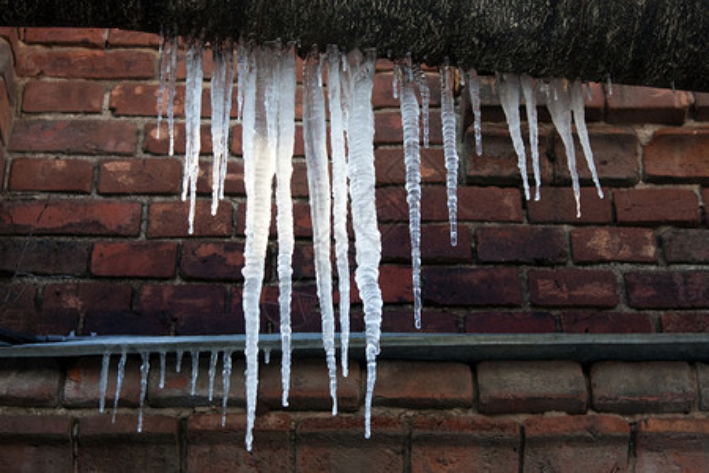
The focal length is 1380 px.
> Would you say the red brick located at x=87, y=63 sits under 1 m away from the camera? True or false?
false
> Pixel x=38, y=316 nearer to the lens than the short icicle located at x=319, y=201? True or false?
false
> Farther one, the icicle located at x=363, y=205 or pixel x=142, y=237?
pixel x=142, y=237
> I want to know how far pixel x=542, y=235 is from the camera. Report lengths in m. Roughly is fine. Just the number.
2.1
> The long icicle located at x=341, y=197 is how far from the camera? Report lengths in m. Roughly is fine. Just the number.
1.7
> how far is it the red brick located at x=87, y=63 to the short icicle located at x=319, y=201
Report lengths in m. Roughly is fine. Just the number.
0.8
